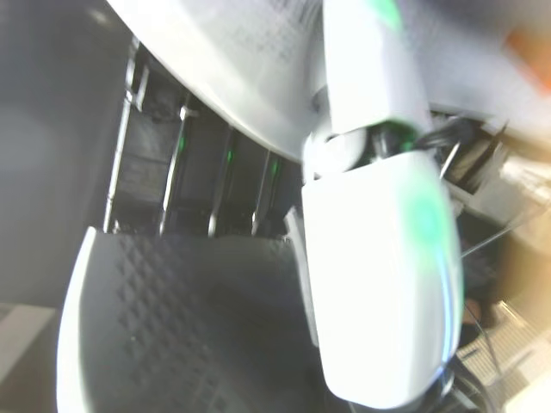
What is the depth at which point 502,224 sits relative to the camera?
1321 mm

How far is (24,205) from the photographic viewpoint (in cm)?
70.8

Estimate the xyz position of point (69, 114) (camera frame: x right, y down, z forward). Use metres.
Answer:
(-0.491, -0.257, 0.638)

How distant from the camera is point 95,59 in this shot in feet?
1.986

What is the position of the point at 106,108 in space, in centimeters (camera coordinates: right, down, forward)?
(-41.8, -27.6, 66.0)

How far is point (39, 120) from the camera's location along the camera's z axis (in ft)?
2.042

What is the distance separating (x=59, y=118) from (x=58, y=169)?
128mm

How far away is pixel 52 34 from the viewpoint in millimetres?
555

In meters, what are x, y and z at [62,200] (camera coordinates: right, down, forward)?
(-0.583, -0.070, 0.738)

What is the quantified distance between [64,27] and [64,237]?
0.527 metres

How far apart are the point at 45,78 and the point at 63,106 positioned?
60 mm

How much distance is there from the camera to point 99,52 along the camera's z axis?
601mm

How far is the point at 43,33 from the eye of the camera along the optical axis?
0.548 m

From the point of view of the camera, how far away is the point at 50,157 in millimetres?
672

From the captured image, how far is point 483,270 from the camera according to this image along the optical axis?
1.400m

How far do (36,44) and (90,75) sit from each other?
4.04 inches
